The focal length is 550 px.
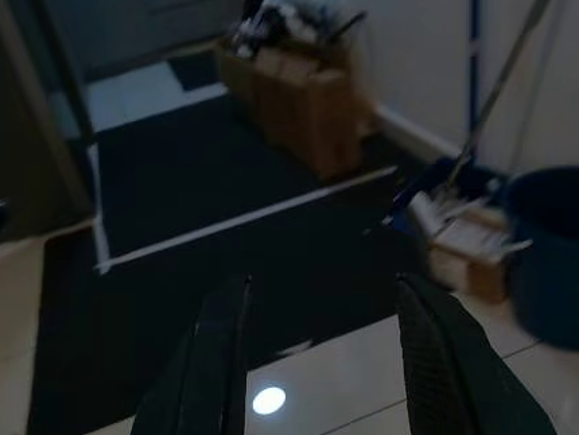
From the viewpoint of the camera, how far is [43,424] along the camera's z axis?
42.69 inches

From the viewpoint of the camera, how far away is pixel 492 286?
1.13 metres

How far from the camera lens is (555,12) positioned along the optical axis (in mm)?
1089

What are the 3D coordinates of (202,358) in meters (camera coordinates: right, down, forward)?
(-0.013, 0.020, 0.079)

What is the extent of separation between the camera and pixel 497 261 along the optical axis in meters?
1.10

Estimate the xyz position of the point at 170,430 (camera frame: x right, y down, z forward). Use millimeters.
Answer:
(-15, 27, 68)

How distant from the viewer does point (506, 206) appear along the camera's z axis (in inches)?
40.12

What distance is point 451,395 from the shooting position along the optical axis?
7.8 cm

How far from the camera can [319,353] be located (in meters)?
1.12

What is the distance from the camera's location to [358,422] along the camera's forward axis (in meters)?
0.98

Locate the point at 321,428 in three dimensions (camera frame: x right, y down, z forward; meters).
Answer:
(0.055, 0.375, 0.976)

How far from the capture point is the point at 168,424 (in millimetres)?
69
